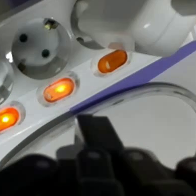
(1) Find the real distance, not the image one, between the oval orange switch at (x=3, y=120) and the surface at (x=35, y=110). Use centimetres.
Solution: 2.3 centimetres
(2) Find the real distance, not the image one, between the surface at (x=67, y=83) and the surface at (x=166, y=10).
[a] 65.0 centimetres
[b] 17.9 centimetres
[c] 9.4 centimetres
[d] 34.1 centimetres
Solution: [c]
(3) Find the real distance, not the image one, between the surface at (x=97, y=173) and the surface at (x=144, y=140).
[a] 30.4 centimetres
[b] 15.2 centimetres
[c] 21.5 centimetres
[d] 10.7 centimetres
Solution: [c]
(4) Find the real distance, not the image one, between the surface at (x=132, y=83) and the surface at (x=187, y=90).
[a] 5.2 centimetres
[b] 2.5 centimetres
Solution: [a]
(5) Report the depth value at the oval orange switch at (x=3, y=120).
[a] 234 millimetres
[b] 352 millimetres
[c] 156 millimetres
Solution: [a]
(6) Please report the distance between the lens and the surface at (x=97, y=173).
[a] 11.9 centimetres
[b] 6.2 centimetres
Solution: [a]
